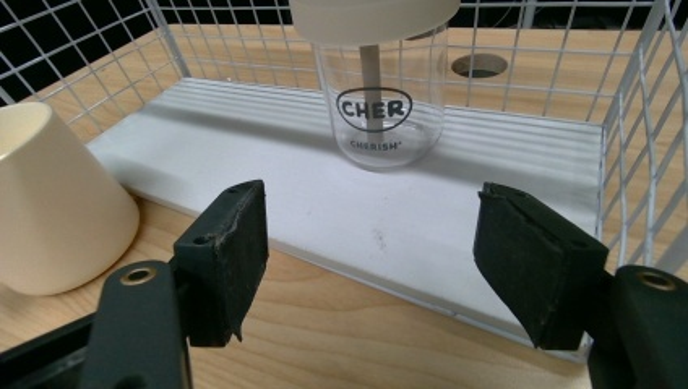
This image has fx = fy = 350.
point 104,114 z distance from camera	39 cm
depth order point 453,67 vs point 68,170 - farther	Point 453,67
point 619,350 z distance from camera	6 cm
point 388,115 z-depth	18 cm
